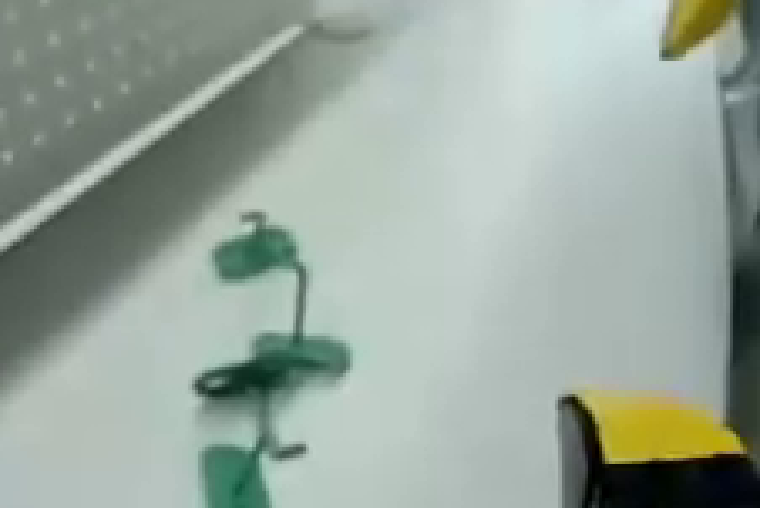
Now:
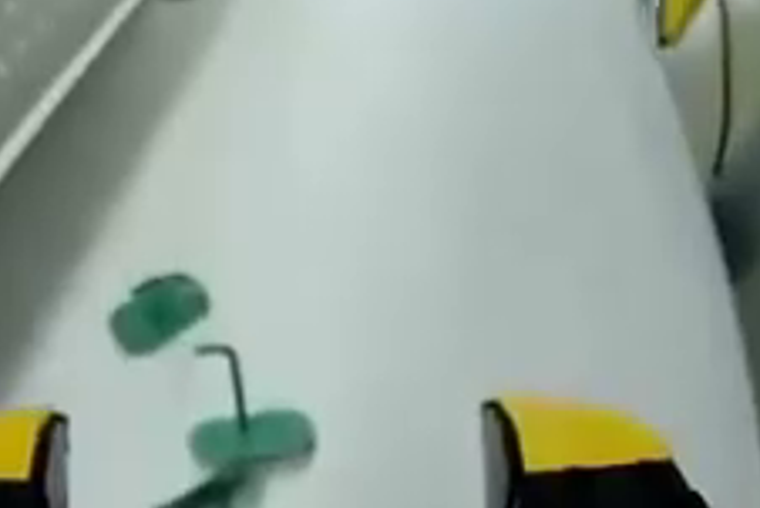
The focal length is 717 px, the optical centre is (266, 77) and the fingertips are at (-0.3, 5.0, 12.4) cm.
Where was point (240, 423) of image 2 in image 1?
[294, 339]
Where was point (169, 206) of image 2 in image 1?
[279, 195]
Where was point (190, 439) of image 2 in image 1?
[252, 340]
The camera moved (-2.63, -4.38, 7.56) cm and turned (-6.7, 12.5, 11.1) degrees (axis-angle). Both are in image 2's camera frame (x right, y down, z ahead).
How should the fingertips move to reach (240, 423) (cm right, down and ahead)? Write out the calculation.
Match in image 1: (294, 339)
Lens distortion: too large to triangulate
Depth ≈ 23.9 cm
Right of the camera ≈ -0.9 cm
Down from the camera ≈ 12.5 cm
Offset = (right, down, depth) - fingertips = (-0.9, 12.5, 23.9) - (-0.3, 5.0, 12.4) = (-0.6, 7.5, 11.5) cm
Between the fingers? no
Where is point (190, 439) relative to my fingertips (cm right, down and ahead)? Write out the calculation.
Match in image 1: (252, 340)
Lens distortion: too large to triangulate
Depth ≈ 23.6 cm
Right of the camera ≈ -2.8 cm
Down from the camera ≈ 13.1 cm
Offset = (right, down, depth) - fingertips = (-2.8, 13.1, 23.6) - (-0.3, 5.0, 12.4) = (-2.5, 8.1, 11.2) cm
Between the fingers? no
